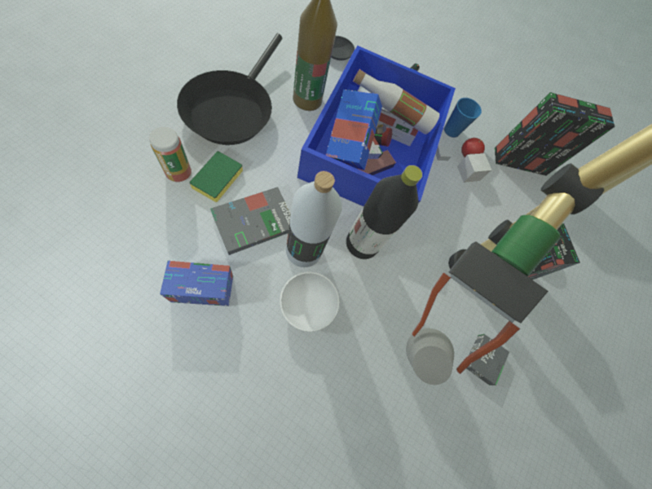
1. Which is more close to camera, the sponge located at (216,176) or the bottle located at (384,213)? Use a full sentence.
Weighing the sponge located at (216,176) against the bottle located at (384,213) for camera distance, the nearer is the bottle.
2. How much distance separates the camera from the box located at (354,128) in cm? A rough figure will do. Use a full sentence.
Measured from the camera, the box located at (354,128) is 75 cm away.
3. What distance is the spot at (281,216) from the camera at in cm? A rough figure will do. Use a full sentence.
The range from the camera to the spot at (281,216) is 79 cm.
